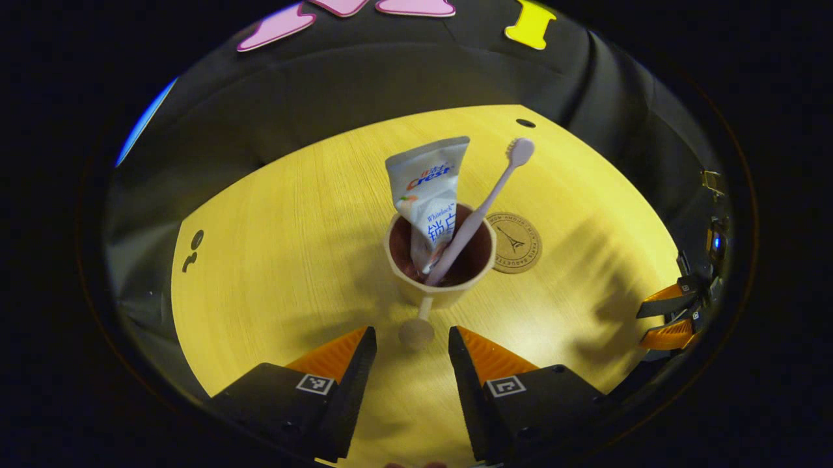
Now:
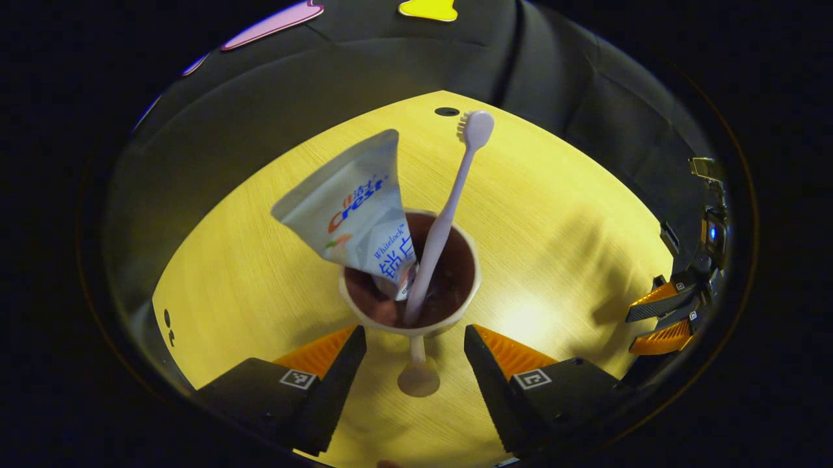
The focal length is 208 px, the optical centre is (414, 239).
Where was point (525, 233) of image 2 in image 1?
[576, 217]
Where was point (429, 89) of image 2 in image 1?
[510, 101]
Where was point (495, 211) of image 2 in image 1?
[557, 198]
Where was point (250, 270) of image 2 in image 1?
[344, 197]
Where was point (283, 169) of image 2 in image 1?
[386, 131]
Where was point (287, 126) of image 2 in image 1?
[401, 97]
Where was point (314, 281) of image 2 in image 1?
hidden
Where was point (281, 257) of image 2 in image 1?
[384, 191]
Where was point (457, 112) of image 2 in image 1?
[532, 125]
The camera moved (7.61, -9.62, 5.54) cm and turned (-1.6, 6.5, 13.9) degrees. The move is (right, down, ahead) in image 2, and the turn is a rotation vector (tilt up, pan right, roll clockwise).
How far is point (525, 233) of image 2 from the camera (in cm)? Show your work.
Match in image 1: (576, 217)
Lens distortion: too large to triangulate
Estimated depth ≈ 23.2 cm
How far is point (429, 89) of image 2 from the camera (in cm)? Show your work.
Match in image 1: (510, 101)
Lens distortion: too large to triangulate
Estimated depth ≈ 38.3 cm
